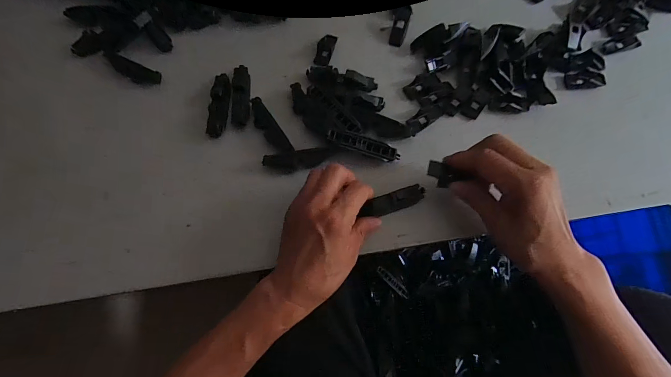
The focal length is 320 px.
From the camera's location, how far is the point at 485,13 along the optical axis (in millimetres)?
399

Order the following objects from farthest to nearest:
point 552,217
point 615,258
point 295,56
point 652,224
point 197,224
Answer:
point 615,258 → point 652,224 → point 295,56 → point 197,224 → point 552,217

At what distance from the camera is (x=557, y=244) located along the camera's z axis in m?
0.249

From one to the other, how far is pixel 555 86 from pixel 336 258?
318mm

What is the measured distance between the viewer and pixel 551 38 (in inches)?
14.57

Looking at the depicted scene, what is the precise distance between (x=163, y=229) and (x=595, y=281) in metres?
0.396

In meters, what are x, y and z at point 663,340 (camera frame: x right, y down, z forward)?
(0.374, 0.174, 0.368)

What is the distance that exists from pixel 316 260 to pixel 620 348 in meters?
0.237

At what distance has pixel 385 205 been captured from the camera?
32.4cm

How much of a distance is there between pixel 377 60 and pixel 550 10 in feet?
0.733

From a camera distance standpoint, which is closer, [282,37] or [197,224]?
[197,224]

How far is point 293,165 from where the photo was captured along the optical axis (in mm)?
346

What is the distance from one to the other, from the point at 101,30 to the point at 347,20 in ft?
1.027

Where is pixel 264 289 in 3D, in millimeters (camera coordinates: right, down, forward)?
(-61, 87, 277)

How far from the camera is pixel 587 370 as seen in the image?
27.0cm

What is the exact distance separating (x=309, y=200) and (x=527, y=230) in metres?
0.174

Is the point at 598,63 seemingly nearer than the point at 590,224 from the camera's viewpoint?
Yes

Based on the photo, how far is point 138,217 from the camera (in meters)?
0.338

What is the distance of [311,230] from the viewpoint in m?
0.268

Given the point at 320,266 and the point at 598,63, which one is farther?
the point at 598,63

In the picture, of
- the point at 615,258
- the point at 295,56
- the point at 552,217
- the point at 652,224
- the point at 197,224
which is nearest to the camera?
the point at 552,217

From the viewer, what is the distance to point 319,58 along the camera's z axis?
0.391 metres

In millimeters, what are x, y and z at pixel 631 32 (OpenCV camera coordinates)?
(345, -183, 376)
